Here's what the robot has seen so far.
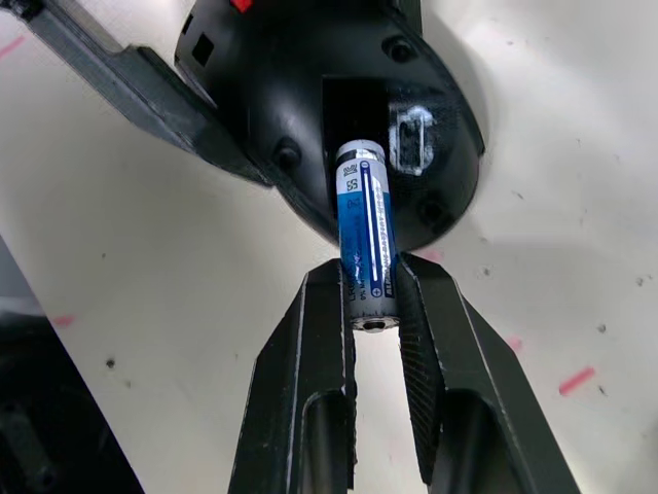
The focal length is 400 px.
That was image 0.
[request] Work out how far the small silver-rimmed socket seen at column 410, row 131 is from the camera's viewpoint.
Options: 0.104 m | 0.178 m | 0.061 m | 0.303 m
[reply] 0.104 m
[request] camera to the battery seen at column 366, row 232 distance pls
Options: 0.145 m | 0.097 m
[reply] 0.097 m
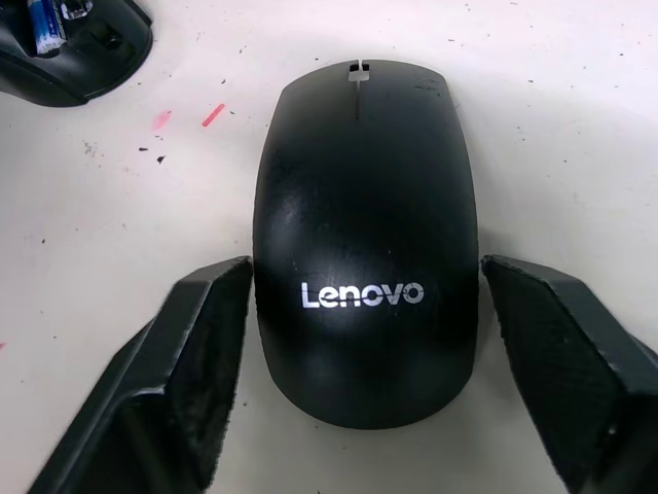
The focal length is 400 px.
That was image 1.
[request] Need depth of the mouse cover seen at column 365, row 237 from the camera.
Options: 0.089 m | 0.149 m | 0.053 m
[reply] 0.089 m
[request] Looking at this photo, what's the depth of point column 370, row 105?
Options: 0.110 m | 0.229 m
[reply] 0.110 m
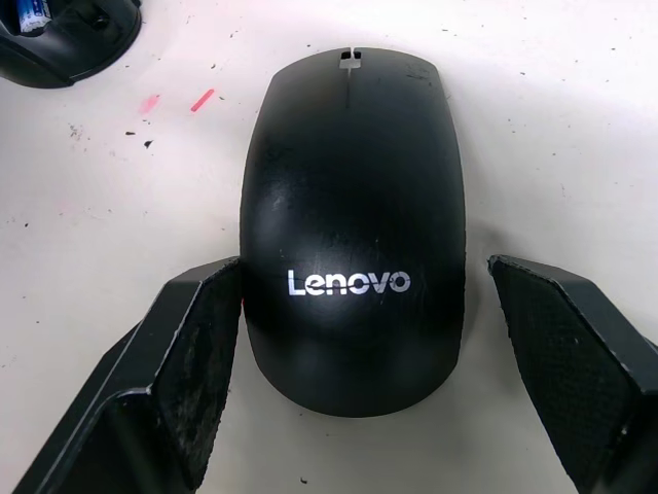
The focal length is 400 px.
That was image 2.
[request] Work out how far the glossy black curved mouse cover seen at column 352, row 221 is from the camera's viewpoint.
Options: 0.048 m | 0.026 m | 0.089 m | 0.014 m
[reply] 0.089 m
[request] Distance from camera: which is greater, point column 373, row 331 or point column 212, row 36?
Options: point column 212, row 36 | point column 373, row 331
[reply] point column 212, row 36
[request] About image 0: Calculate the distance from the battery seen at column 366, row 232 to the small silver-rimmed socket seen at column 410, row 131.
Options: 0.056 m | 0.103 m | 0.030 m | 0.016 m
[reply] 0.030 m
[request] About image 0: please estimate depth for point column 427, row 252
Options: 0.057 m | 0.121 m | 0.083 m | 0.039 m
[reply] 0.121 m
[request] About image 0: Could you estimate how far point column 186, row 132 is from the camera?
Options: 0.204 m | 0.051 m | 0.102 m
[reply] 0.102 m
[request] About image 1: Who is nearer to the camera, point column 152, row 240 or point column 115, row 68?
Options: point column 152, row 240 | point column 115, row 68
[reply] point column 152, row 240
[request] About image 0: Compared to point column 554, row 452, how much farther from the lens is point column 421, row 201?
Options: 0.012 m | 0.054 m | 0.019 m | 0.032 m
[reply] 0.054 m
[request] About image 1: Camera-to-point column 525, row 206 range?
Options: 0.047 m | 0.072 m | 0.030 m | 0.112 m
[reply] 0.112 m
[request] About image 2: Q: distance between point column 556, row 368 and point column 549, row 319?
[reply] 0.009 m.
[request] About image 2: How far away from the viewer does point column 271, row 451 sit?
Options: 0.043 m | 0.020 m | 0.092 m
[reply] 0.092 m
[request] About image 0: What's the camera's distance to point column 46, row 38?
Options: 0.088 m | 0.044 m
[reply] 0.088 m
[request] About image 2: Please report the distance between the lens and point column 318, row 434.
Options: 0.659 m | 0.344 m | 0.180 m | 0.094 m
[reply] 0.094 m
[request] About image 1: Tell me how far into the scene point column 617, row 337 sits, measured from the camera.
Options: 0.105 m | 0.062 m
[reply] 0.062 m
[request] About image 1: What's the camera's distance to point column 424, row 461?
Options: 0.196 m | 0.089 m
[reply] 0.089 m
